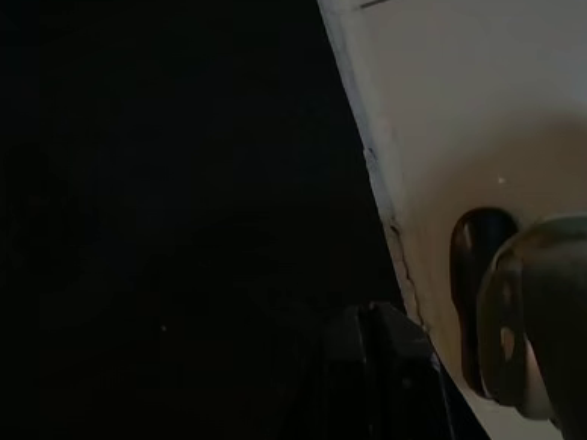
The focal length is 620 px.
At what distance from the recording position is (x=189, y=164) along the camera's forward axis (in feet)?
2.147

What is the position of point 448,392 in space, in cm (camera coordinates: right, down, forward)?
(2.0, 2.3, 7.9)

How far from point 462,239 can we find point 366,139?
134 millimetres

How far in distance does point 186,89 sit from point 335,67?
15.2 centimetres

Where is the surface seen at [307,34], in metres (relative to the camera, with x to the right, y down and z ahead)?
(0.015, -0.183, 0.625)

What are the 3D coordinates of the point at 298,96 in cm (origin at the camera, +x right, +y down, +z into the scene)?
(0.6, -12.4, 63.1)

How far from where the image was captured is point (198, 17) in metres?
0.632

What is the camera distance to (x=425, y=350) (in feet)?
0.278

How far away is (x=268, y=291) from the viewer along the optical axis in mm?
665

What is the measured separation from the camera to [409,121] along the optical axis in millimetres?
593

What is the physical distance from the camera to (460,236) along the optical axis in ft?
1.927

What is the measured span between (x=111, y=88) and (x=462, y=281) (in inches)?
15.97

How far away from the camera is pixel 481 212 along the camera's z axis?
0.585 m

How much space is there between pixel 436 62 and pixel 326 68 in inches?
4.37

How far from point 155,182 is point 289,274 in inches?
6.74

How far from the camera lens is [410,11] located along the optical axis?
0.578m

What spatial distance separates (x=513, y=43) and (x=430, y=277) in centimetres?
23.7

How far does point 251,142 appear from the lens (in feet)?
2.107
